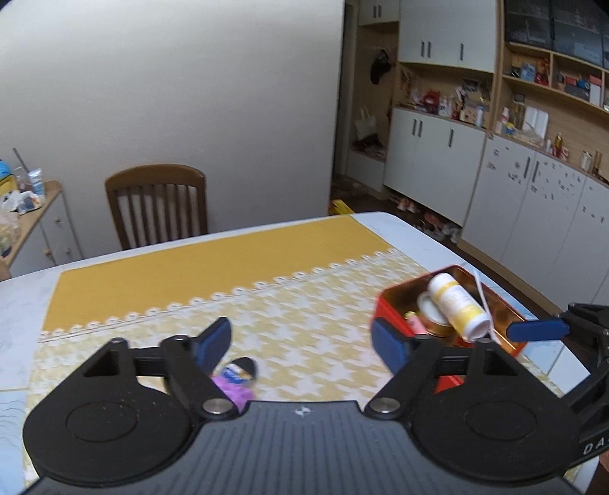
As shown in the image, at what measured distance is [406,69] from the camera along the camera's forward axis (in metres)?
2.145

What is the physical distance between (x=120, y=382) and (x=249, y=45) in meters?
1.259

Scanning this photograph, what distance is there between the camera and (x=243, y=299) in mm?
422

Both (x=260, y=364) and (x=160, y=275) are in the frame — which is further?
(x=160, y=275)

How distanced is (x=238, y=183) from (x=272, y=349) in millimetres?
1022

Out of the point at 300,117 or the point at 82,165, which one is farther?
the point at 300,117

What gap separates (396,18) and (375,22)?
293 mm

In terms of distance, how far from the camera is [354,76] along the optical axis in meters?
2.666

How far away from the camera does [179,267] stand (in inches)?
18.80

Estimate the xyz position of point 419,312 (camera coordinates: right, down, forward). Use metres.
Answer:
(0.166, 0.083, 0.377)

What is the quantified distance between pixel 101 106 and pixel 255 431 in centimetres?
120.2

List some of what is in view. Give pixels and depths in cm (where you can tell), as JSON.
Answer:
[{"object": "red tin box", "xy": [385, 300], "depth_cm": 34.3}, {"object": "wooden chair", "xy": [158, 205], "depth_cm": 105.2}, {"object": "pink tube", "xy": [416, 324]}, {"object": "purple toy", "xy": [233, 387], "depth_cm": 25.1}]

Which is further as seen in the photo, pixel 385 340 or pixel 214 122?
pixel 214 122

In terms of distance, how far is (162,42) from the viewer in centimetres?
76.4

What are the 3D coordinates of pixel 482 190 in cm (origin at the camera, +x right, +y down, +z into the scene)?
(133.1, -46.8, 177.3)

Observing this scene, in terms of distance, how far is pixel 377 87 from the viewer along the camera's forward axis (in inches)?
106.50

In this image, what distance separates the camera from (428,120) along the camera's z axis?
2.035 metres

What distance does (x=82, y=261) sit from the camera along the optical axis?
0.463 metres
